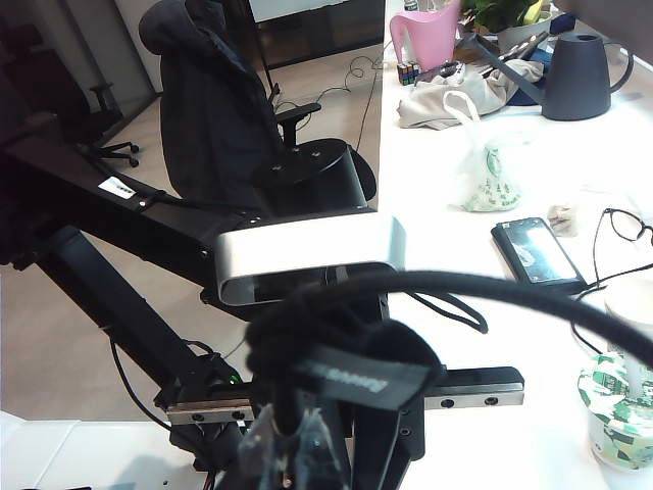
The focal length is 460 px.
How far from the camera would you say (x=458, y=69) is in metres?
1.351

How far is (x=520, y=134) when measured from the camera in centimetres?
78.0

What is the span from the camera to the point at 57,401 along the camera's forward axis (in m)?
1.830

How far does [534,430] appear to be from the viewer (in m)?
0.511

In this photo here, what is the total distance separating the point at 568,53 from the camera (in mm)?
1026

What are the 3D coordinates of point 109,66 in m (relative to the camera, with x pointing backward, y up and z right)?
(-4.505, 1.705, -2.152)

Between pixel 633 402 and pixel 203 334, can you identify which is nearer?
pixel 633 402

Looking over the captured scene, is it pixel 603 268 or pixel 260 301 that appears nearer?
pixel 260 301

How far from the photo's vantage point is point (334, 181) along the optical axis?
25.5 cm

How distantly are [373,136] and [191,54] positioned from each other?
183.0 centimetres

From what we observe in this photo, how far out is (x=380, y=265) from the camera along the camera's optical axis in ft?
0.568

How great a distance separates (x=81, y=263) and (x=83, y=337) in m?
1.975

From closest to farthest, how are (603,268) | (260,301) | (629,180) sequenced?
(260,301) < (603,268) < (629,180)

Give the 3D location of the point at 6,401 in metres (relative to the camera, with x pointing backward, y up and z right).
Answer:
(-1.904, -0.650, -1.339)

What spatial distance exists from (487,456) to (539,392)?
0.344ft

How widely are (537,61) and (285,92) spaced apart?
3.495m

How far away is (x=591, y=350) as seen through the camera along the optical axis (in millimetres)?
576

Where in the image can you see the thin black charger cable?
(490, 291)
